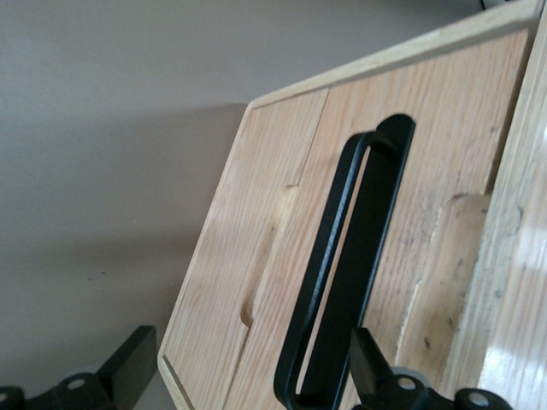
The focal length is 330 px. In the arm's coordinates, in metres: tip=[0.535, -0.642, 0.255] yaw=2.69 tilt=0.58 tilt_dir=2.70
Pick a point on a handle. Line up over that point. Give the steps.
Handle: at (342, 283)
Spot straight below the gripper: (142, 228)
Error right in the image ≈ 0.048 m
Error up in the image ≈ 0.010 m (as if seen from straight overhead; perspective puts the point's pixel below the landing spot)
Image right, in the arm's axes = (cos(yaw), sin(yaw)) = (cos(2.69), sin(2.69)) = (-0.900, 0.436)
Image up, in the arm's axes = (-sin(yaw), cos(yaw)) = (-0.436, -0.900)
Move = error right × image right + error up × image up = 0.048 × (-0.900, 0.436) + 0.010 × (-0.436, -0.900) = (-0.048, 0.012) m
Goal = tip + move = (0.535, -0.642) + (-0.048, 0.012) = (0.487, -0.630) m
Distance to move = √((-0.048)² + 0.012²) = 0.049 m
Lined up to begin with (within 0.02 m)? 0.049 ≥ 0.02, so no
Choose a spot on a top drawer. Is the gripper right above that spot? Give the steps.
Top drawer: at (427, 171)
Spot straight below the gripper: (142, 228)
Error right in the image ≈ 0.088 m
Error up in the image ≈ 0.069 m
Image right, in the arm's axes = (cos(yaw), sin(yaw)) = (cos(2.69), sin(2.69)) = (-0.900, 0.436)
Image up, in the arm's axes = (-sin(yaw), cos(yaw)) = (-0.436, -0.900)
Move = error right × image right + error up × image up = 0.088 × (-0.900, 0.436) + 0.069 × (-0.436, -0.900) = (-0.109, -0.024) m
Goal = tip + move = (0.535, -0.642) + (-0.109, -0.024) = (0.426, -0.666) m
Distance to move = √((-0.109)² + (-0.024)²) = 0.112 m
Lined up (within 0.02 m)? 0.112 ≥ 0.02, so no
